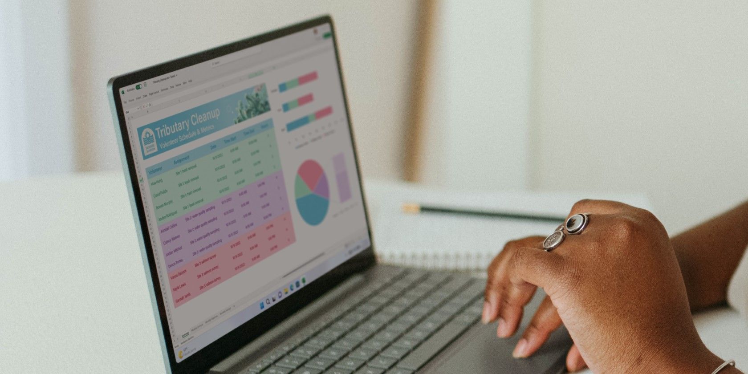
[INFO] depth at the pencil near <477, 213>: 100.1 centimetres.
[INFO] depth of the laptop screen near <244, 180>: 74.3 centimetres.
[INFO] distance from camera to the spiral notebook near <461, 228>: 97.7 centimetres.
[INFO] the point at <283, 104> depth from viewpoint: 79.0 centimetres.
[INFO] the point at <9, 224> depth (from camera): 92.8 centimetres.
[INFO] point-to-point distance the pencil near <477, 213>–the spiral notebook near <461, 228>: 3.2 centimetres.
